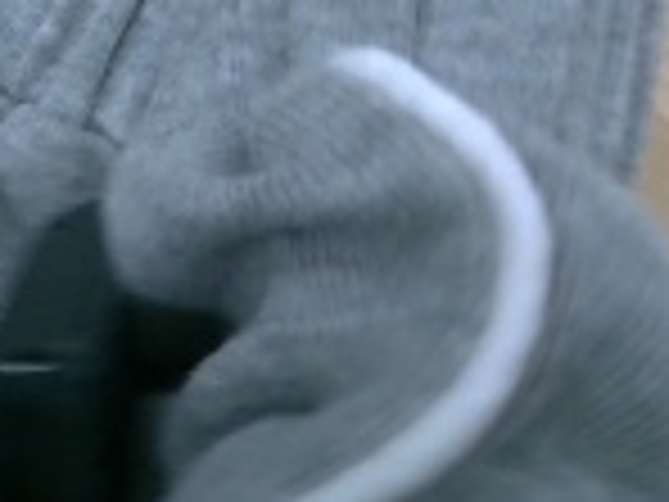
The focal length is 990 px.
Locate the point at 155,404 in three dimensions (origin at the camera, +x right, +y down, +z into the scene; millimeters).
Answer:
(-14, 12, 78)

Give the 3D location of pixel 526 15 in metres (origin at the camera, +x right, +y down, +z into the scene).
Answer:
(0.014, -0.018, 0.076)

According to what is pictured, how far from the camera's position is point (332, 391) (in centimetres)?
7.0

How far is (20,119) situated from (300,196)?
0.038m

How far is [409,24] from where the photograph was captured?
76mm

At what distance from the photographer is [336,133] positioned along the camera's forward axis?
7.3cm

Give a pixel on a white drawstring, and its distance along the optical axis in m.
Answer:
(522, 255), 0.066 m

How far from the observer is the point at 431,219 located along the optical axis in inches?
2.72

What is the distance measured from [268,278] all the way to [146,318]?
0.49 inches

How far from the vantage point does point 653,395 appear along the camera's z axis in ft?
0.227

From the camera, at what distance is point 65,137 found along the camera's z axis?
0.314ft

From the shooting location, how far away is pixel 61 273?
82mm

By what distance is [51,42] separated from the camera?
3.88 inches
